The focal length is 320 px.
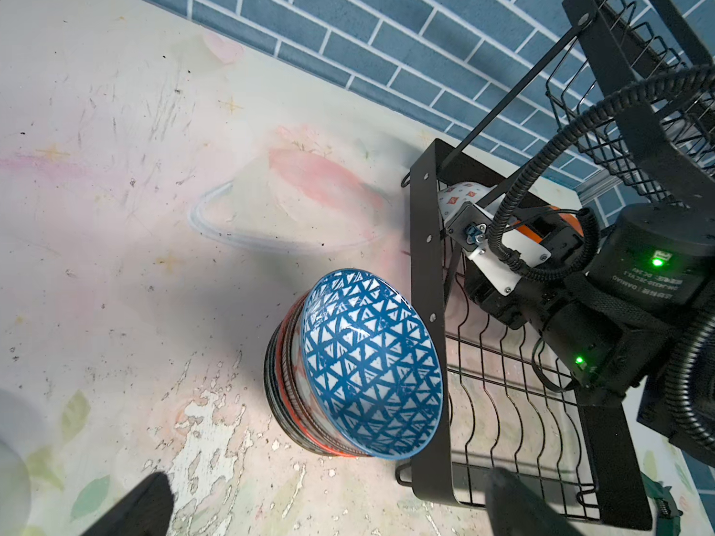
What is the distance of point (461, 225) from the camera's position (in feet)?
1.05

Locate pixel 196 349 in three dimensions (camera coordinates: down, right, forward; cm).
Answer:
(6.7, -14.4, 26.7)

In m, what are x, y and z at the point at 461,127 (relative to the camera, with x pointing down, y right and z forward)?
(-0.251, 0.198, 0.679)

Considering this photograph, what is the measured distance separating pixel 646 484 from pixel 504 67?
63.7 centimetres

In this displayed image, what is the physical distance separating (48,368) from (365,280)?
0.24 meters

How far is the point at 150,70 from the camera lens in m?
0.37

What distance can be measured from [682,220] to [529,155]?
0.59 metres

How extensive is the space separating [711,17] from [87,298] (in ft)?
2.89

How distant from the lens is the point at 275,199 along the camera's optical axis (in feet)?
1.25

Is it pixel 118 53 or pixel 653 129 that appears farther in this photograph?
pixel 118 53

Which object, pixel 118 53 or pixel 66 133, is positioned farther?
pixel 118 53

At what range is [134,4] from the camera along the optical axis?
0.40m

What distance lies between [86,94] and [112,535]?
407mm

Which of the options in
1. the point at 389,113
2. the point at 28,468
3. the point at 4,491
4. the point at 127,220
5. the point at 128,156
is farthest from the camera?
the point at 389,113

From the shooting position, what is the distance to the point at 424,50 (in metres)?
0.55

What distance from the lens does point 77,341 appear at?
226mm

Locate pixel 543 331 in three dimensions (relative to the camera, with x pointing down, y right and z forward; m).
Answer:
(0.054, 0.161, 0.296)

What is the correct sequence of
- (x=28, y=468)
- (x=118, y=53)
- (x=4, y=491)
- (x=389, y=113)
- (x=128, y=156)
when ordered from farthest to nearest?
1. (x=389, y=113)
2. (x=118, y=53)
3. (x=128, y=156)
4. (x=28, y=468)
5. (x=4, y=491)

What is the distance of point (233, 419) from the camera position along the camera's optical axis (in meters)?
0.26

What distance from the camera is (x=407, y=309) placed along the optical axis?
0.25 metres

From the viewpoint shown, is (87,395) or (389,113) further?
(389,113)

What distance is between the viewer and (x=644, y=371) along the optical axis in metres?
0.25

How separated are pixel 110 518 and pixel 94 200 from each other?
0.994ft
